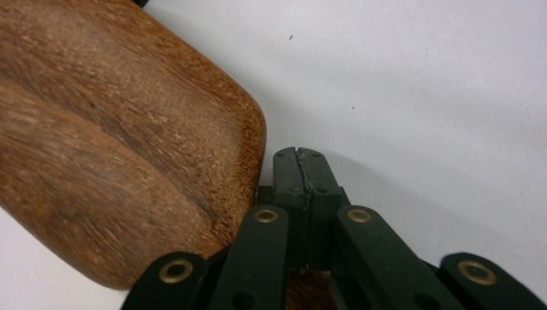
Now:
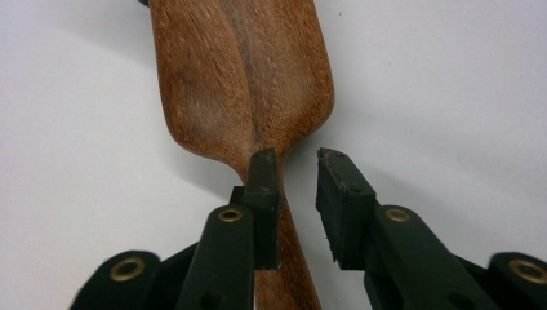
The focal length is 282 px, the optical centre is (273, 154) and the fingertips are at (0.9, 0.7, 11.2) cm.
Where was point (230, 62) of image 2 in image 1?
[107, 155]
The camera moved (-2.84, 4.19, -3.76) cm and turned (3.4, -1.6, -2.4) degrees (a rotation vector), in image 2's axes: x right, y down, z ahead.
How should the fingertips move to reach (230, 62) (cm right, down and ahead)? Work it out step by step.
In image 1: (107, 155)
Lens distortion: small
Corrected for the turn = (107, 155) rotated by (-3.4, 1.6, 2.4) degrees = (117, 165)
Parallax in x = 117 - 230 = -113 px
Pixels from centre = 117 - 273 = -156 px
Depth = (focal length × move right - pixels from centre × move ahead) / parallax = (282 × (-2.84) - (-156) × (-3.76)) / (-113) = (-800.88 - 586.56) / (-113) = -1387.44 / (-113) = 12.3 cm
Right of the camera = (x - centre x) × depth / focal length = (230 - 273) × 12.3 / 282 = -1.9 cm
Down from the camera = (y - centre y) × depth / focal length = (62 - 154) × 12.3 / 282 = -4.0 cm
Offset = (right, down, depth) - fingertips = (-1.9, -4.0, 12.3) - (0.9, 0.7, 11.2) = (-2.8, -4.7, 1.1) cm
If I closed now, would that point be between the fingertips? no
